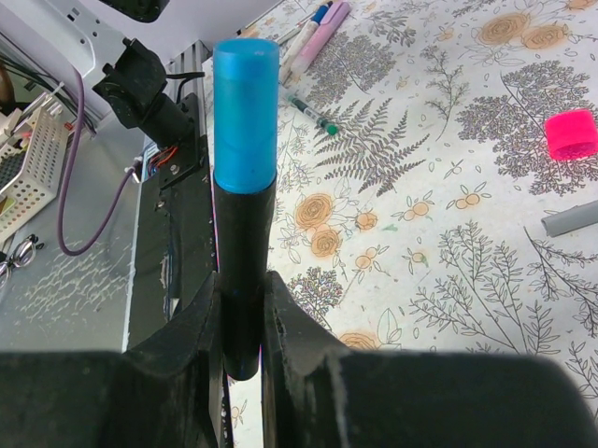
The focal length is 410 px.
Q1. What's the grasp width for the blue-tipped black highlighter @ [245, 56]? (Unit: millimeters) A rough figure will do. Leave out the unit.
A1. 15

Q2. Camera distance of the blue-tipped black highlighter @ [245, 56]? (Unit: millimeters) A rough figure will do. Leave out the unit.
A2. 83

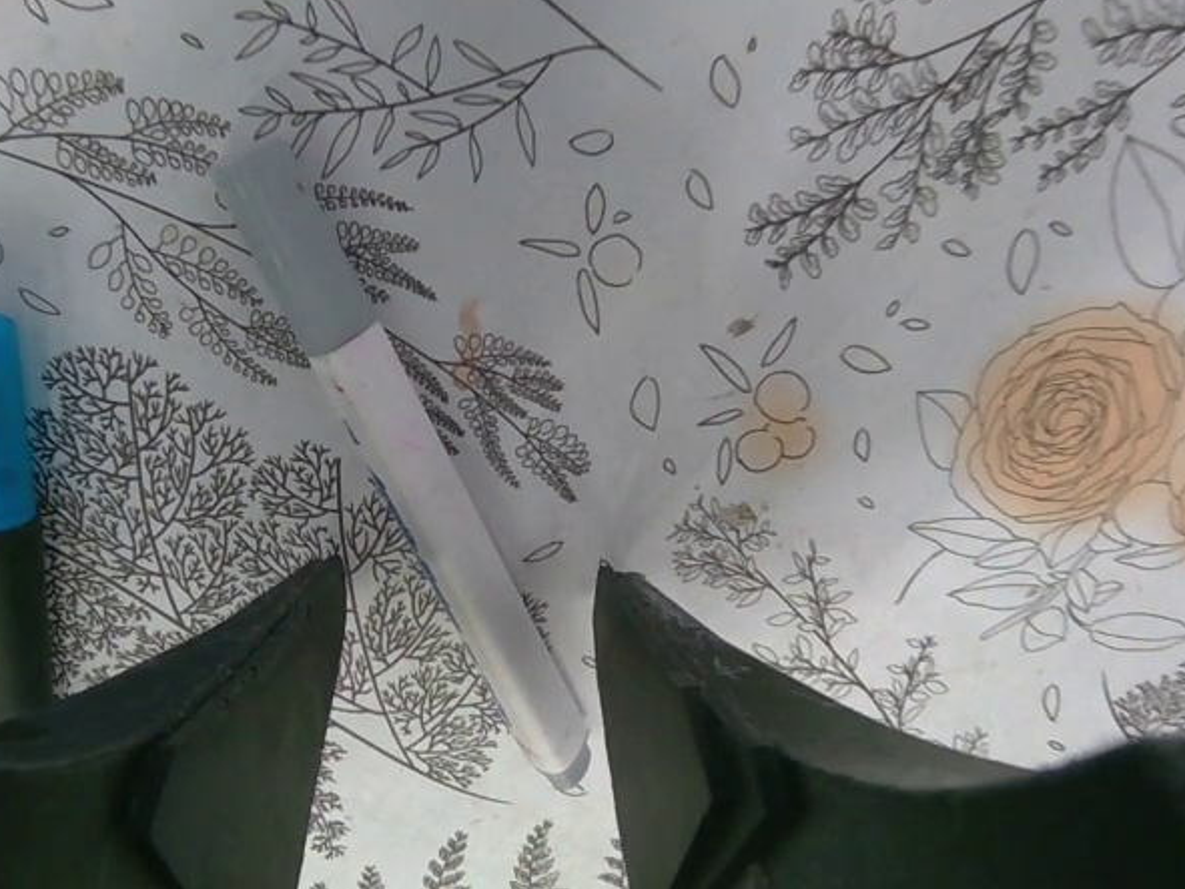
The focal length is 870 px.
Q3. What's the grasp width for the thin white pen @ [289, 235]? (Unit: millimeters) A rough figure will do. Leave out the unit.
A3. 12

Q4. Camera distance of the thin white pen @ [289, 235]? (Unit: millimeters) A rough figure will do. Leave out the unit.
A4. 128

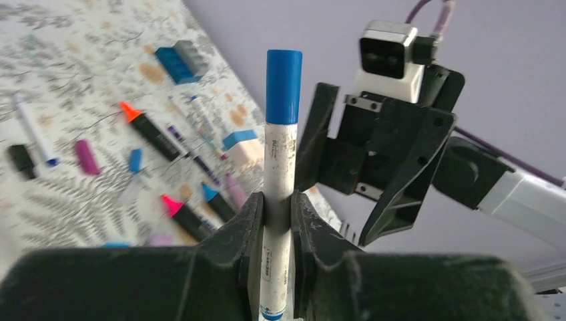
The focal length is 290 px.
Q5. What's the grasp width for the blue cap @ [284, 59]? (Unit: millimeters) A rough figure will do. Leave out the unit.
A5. 14

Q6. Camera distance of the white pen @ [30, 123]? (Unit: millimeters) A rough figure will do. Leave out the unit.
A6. 284

